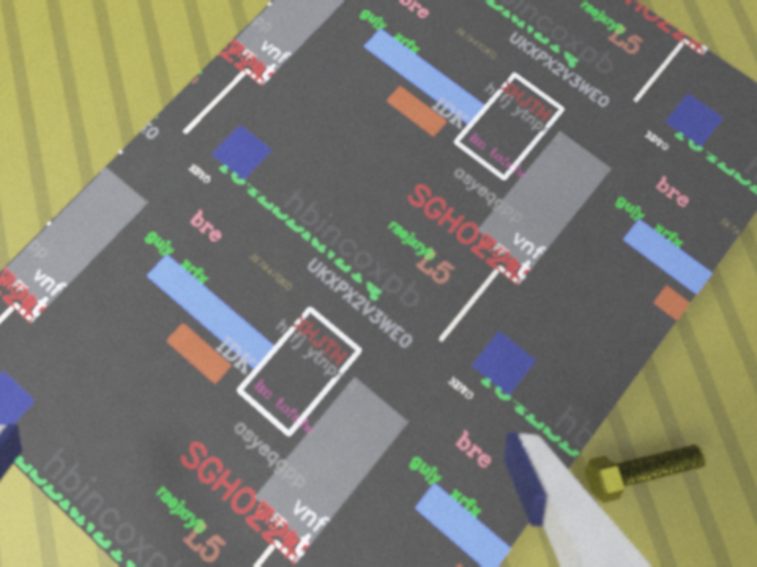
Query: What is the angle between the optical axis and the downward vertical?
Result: 15 deg
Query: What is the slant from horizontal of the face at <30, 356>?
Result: 0 deg
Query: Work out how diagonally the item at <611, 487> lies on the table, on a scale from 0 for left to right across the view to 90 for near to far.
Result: 14 deg
